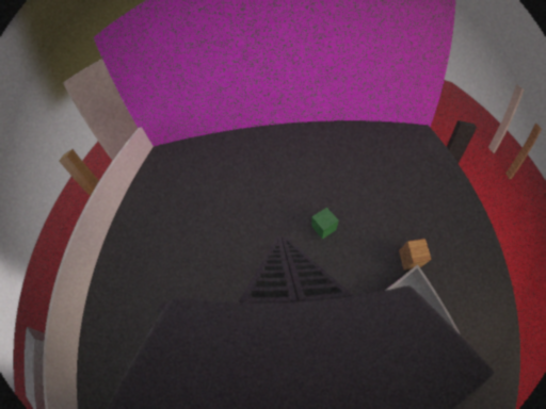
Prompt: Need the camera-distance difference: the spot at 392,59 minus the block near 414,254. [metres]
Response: 0.129 meters

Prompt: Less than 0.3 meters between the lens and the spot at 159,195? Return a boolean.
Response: false

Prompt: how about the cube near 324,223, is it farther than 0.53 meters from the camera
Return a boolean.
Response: false

